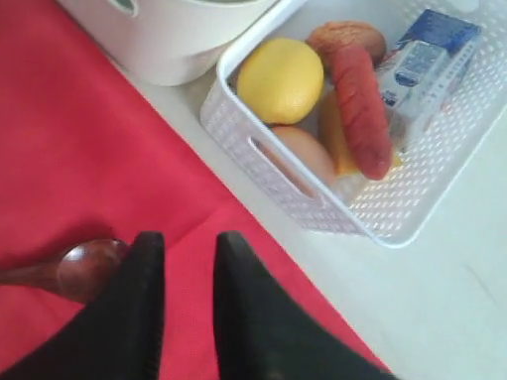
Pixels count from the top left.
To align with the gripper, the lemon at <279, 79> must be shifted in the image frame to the left.
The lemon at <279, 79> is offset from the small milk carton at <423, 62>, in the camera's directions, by 10.5 cm left, 1.5 cm down and 2.6 cm back.
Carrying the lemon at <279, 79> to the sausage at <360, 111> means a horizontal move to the right in the frame.
